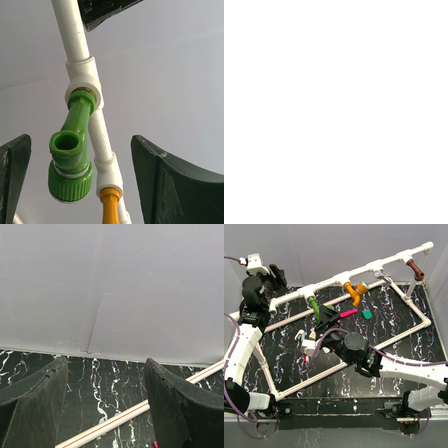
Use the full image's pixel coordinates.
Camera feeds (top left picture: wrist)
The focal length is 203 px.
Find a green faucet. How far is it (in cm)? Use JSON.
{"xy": [72, 158], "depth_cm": 12.1}
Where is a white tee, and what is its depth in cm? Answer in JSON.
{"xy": [83, 79], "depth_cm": 20.8}
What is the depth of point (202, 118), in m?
0.65
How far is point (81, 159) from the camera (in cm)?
14.5
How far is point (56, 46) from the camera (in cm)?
65.7
